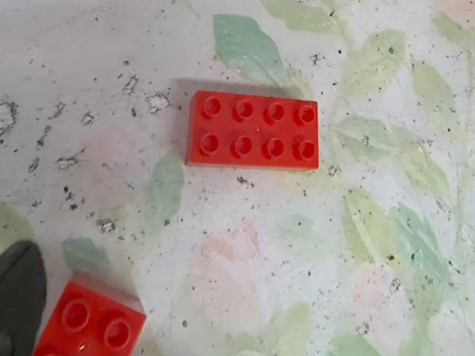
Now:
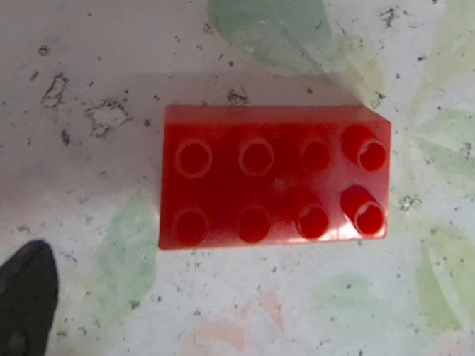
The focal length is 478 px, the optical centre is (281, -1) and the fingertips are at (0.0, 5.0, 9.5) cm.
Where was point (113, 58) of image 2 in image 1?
[163, 70]
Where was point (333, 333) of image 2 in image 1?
[291, 256]
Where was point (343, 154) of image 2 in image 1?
[292, 116]
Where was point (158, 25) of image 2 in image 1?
[188, 54]
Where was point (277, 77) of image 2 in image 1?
[253, 87]
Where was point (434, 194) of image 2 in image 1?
[348, 167]
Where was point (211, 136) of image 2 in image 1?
[221, 98]
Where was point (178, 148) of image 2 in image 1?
[204, 101]
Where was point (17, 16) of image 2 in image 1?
[113, 43]
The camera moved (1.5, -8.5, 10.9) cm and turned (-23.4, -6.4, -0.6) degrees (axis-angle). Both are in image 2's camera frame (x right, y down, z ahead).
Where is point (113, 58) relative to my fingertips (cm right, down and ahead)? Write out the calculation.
Same point in image 1: (163, 70)
Lens distortion: small
With the camera's turn undone = (163, 70) rotated by (23.4, 6.4, 0.6) degrees = (217, -129)
Disparity in y = -129 - 58 = -187 px
Pixels from centre = -129 - (-1) = -128 px
Depth = (focal length * move down - pixels from centre * move ahead) / disparity = (478 * (-8.5) - (-128) * 10.9) / (-187) = (-4063 - (-1395.2)) / (-187) = -2667.8 / (-187) = 14.3 cm
Right of the camera ≈ -5.0 cm
Down from the camera ≈ 1.6 cm
Offset = (right, down, depth) - fingertips = (-5.0, 1.6, 14.3) - (0.0, 5.0, 9.5) = (-5.0, -3.4, 4.8) cm
Is that point where the fingertips would close? no
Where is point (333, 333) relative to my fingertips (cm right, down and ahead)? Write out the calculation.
Same point in image 1: (291, 256)
Lens distortion: small
With the camera's turn undone = (291, 256) rotated by (23.4, 6.4, 0.6) degrees = (340, 41)
Disparity in y = 41 - 333 = -292 px
Pixels from centre = 41 - (-1) = 42 px
Depth = (focal length * move down - pixels from centre * move ahead) / disparity = (478 * (-8.5) - 42 * 10.9) / (-292) = (-4063 - 457.8) / (-292) = -4520.8 / (-292) = 15.5 cm
Right of the camera ≈ 1.7 cm
Down from the camera ≈ 10.2 cm
Offset = (right, down, depth) - fingertips = (1.7, 10.2, 15.5) - (0.0, 5.0, 9.5) = (1.7, 5.2, 6.0) cm
Is that point where the fingertips would close? no
